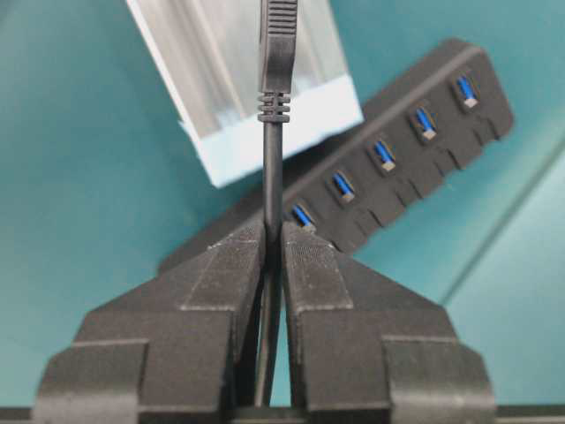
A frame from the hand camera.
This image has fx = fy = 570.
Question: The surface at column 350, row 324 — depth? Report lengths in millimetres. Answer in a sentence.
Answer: Seen from the camera, the surface at column 350, row 324 lies at a depth of 81 mm.

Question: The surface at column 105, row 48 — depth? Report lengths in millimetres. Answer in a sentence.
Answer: Seen from the camera, the surface at column 105, row 48 lies at a depth of 204 mm.

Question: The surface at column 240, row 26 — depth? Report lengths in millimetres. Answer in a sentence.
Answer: Seen from the camera, the surface at column 240, row 26 lies at a depth of 187 mm.

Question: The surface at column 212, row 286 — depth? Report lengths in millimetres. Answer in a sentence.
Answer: Seen from the camera, the surface at column 212, row 286 lies at a depth of 100 mm.

